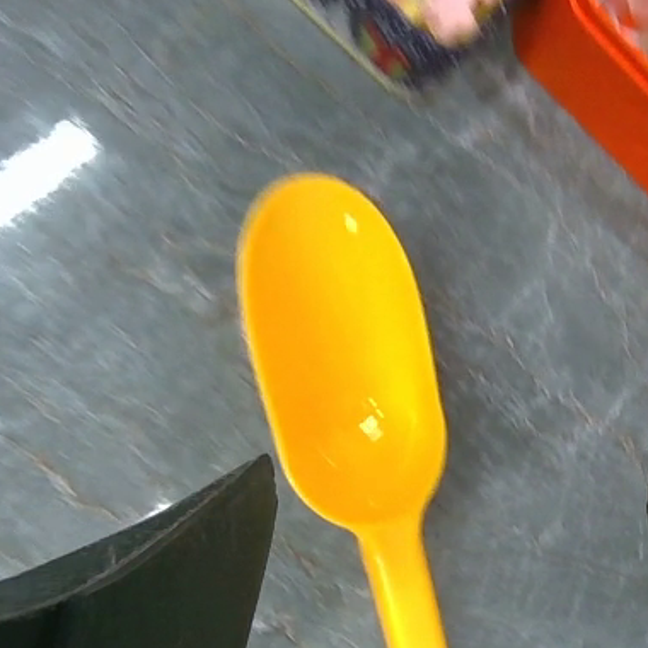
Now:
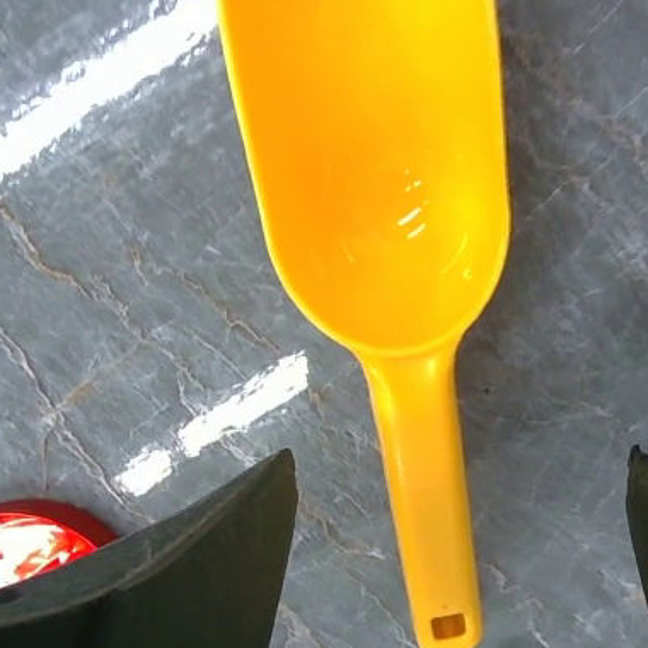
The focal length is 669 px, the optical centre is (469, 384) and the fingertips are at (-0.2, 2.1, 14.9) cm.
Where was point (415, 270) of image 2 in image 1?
[379, 457]
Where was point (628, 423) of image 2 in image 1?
[537, 535]
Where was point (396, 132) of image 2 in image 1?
[353, 368]
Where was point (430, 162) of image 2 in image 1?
[377, 380]
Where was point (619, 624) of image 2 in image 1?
out of view
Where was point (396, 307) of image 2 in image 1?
[373, 490]
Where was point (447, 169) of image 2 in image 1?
[390, 382]
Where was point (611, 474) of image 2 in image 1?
[533, 575]
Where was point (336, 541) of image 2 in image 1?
out of view
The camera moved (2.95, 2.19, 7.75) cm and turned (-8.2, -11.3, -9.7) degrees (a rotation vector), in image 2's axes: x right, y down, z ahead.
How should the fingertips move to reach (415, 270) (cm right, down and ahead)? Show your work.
Match in image 1: (379, 457)
Lens distortion: small
Corrected for the turn = (379, 457) rotated by (8.2, 11.3, 9.7) degrees = (508, 356)
Parallax in x = 508 - 415 = 93 px
Pixels from centre = 508 - 469 = 39 px
Depth = (focal length × move right - pixels from centre × move ahead) / parallax = (669 × 2.95 - 39 × 7.75) / 93 = (1973.55 - 302.25) / 93 = 1671.3 / 93 = 18.0 cm
Right of the camera = (x - centre x) × depth / focal length = (415 - 469) × 18.0 / 669 = -1.5 cm
Down from the camera = (y - centre y) × depth / focal length = (270 - 384) × 18.0 / 669 = -3.1 cm
Offset = (right, down, depth) - fingertips = (-1.5, -3.1, 18.0) - (-0.2, 2.1, 14.9) = (-1.3, -5.2, 3.1) cm
Is that point where the fingertips would close? no
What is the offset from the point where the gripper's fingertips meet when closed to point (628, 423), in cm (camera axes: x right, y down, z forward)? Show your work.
Match in image 1: (537, 535)
Lens distortion: small
Corrected for the turn = (537, 535) rotated by (8.2, 11.3, 9.7) degrees = (652, 461)
Parallax in y = 461 - 423 = 38 px
Pixels from centre = 461 - 384 = 77 px
Depth = (focal length × move down - pixels from centre × move ahead) / parallax = (669 × 2.19 - 77 × 7.75) / 38 = (1465.11 - 596.75) / 38 = 868.36 / 38 = 22.9 cm
Right of the camera = (x - centre x) × depth / focal length = (628 - 469) × 22.9 / 669 = 5.4 cm
Down from the camera = (y - centre y) × depth / focal length = (423 - 384) × 22.9 / 669 = 1.3 cm
Offset = (right, down, depth) - fingertips = (5.4, 1.3, 22.9) - (-0.2, 2.1, 14.9) = (5.6, -0.8, 8.0) cm
Is that point where the fingertips would close? no
